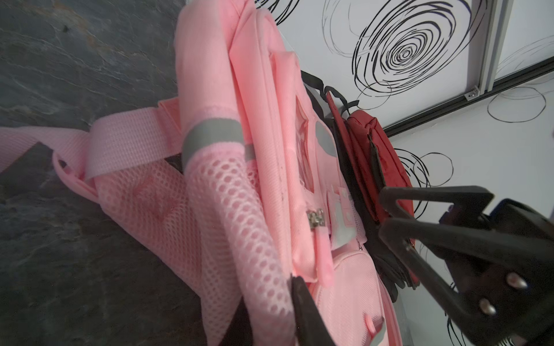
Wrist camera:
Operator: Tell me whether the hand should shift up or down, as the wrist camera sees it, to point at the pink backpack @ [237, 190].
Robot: up
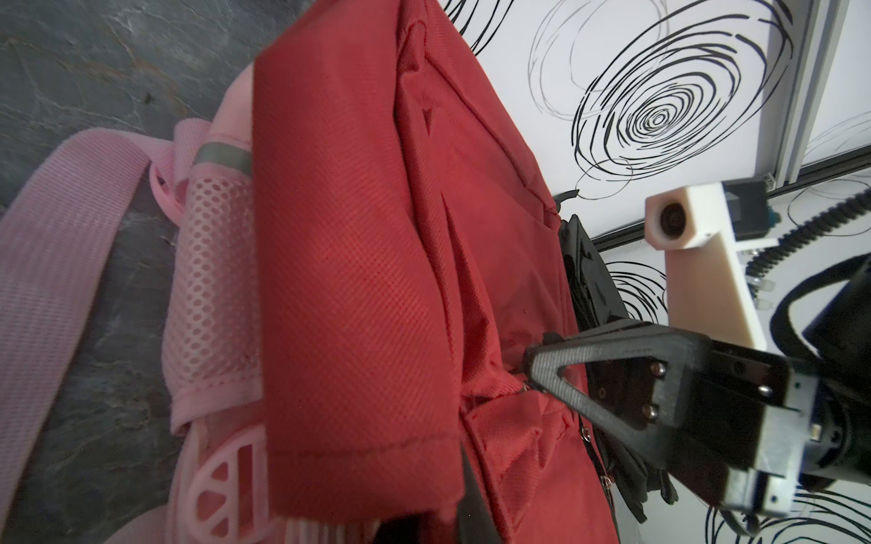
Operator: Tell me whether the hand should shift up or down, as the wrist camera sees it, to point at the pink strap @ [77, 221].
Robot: up
